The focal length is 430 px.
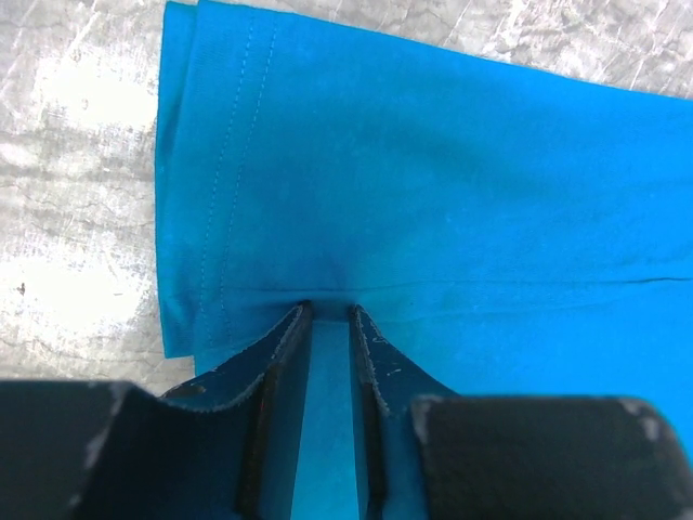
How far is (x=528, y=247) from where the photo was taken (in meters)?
0.174

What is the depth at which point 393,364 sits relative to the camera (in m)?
0.091

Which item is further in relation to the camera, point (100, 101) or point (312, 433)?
point (312, 433)

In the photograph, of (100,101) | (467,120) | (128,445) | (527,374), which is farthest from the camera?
(527,374)

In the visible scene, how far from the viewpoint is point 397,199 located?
0.501 ft

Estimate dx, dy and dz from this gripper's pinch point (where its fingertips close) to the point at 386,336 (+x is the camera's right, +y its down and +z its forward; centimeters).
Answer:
(2.2, 1.1, 1.9)

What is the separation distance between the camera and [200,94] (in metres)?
0.125

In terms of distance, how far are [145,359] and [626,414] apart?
0.141m

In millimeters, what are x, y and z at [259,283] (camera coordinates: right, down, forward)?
(-29, 7, 144)

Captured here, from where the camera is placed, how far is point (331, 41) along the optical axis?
0.131 metres

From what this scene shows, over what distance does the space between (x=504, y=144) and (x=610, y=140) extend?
0.171 ft

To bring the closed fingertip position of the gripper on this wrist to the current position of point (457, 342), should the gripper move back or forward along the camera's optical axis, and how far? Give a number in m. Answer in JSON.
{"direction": "forward", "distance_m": 0.030}

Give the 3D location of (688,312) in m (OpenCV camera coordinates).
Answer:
(0.177, 0.026, 0.217)

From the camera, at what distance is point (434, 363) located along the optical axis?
17.8 centimetres

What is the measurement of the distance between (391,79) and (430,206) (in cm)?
4.6

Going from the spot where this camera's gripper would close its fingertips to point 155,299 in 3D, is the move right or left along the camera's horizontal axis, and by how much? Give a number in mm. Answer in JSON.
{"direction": "left", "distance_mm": 55}

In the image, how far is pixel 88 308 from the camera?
0.131 meters

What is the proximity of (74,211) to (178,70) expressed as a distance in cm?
5.1

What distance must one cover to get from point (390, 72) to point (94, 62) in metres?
0.088

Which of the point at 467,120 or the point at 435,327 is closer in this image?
the point at 467,120

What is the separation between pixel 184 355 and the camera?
142 mm

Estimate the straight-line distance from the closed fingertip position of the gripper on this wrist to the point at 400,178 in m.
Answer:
0.054

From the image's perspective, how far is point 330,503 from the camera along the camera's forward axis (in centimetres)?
18.5

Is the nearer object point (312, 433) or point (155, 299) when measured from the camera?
point (155, 299)

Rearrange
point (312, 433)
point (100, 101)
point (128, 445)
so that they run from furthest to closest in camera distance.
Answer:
point (312, 433)
point (100, 101)
point (128, 445)

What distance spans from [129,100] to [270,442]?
0.104 m

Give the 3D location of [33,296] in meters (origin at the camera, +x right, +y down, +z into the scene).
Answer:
(-0.094, 0.010, 0.126)
